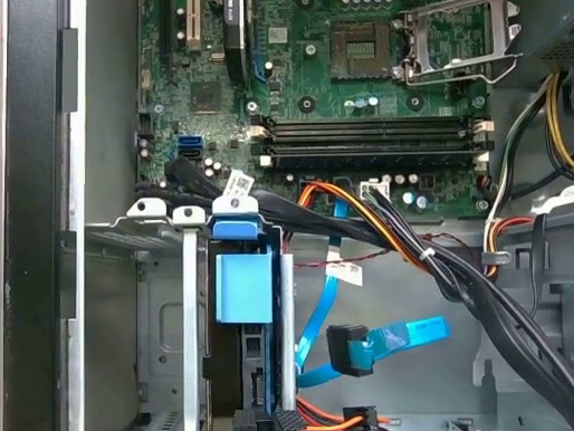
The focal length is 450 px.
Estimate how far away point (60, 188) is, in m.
0.160
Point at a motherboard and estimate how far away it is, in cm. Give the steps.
Pixel: (281, 85)
Edges: (140, 104), (488, 104)
Size in pixels = 488 - 140 = 348 px
Physical size ≈ 24.3 cm
Depth = focal length * physical size / size in pixels = 450 * 24.3 / 348 = 31.4 cm
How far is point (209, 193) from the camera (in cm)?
25.1
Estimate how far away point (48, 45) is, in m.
0.158
